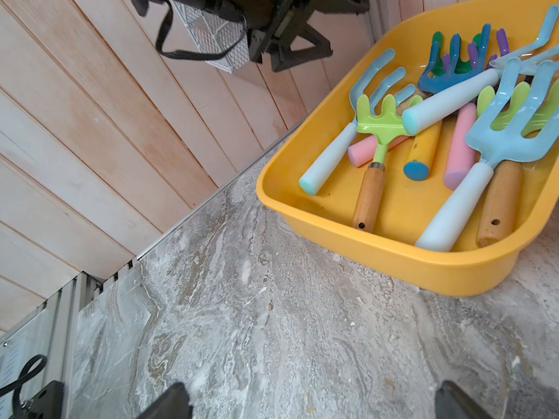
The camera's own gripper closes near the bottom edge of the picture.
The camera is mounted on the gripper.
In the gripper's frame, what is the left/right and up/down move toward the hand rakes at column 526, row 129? right 18.2 centimeters / up 6.1 centimeters
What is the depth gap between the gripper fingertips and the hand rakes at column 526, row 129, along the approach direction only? about 19.4 centimeters
